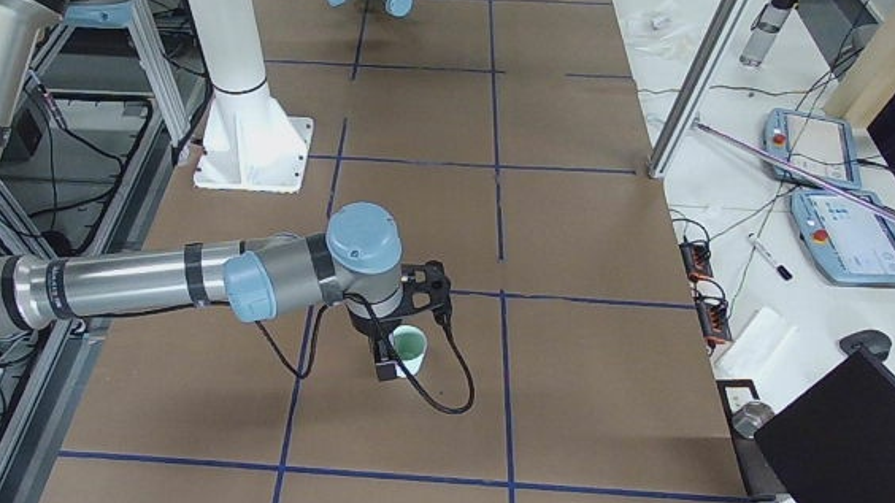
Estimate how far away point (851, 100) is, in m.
1.660
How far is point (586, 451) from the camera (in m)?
1.042
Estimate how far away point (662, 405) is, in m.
1.092
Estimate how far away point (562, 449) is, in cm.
104.2
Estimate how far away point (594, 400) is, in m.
1.099
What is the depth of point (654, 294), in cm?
123.9
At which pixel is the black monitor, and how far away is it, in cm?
(837, 446), 82.4 cm
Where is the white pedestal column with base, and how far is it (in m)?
(253, 143), 1.383 m
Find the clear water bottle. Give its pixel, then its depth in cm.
(768, 23), 181.6 cm
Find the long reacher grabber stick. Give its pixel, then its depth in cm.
(845, 189), 151.8 cm
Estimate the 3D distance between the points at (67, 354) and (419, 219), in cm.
148.4
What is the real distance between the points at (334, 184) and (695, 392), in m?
0.909
